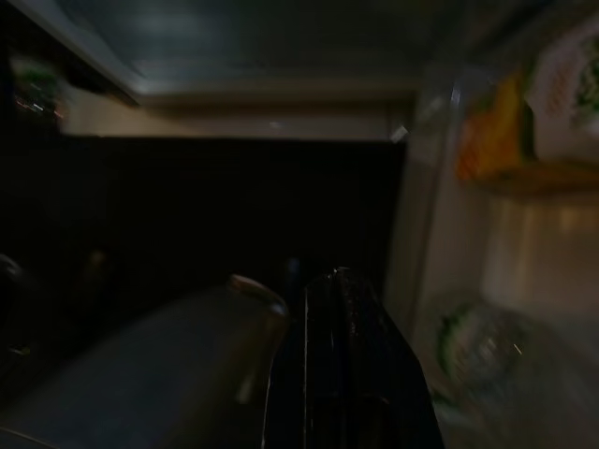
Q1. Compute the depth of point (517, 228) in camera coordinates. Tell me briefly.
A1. The camera sees point (517, 228) at a depth of 28.6 centimeters.

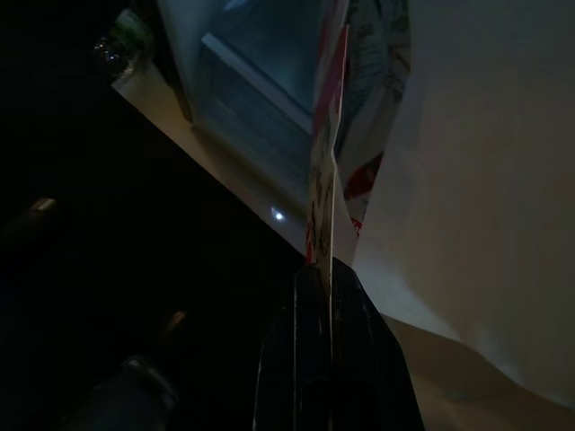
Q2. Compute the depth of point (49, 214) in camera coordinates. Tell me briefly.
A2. The camera sees point (49, 214) at a depth of 59.0 centimeters.

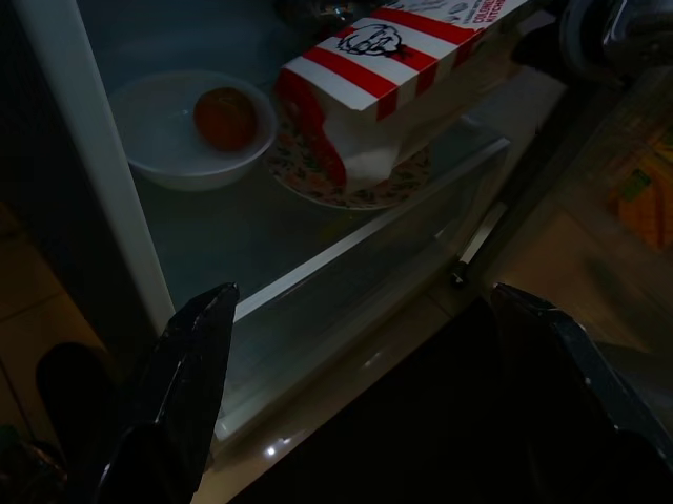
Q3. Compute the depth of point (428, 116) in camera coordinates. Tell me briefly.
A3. The camera sees point (428, 116) at a depth of 38.7 centimeters.

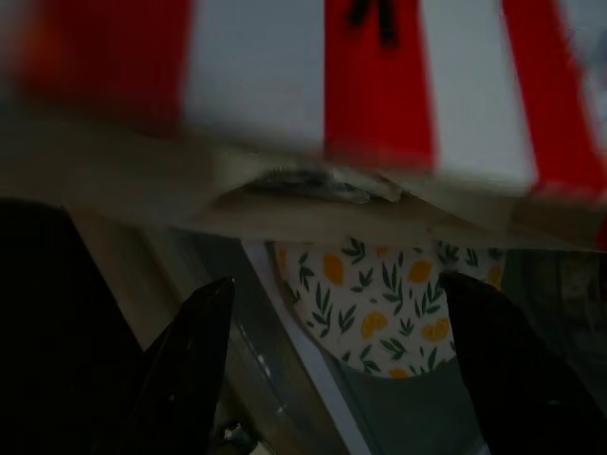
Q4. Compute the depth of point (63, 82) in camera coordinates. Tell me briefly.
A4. The camera sees point (63, 82) at a depth of 7.9 centimeters.

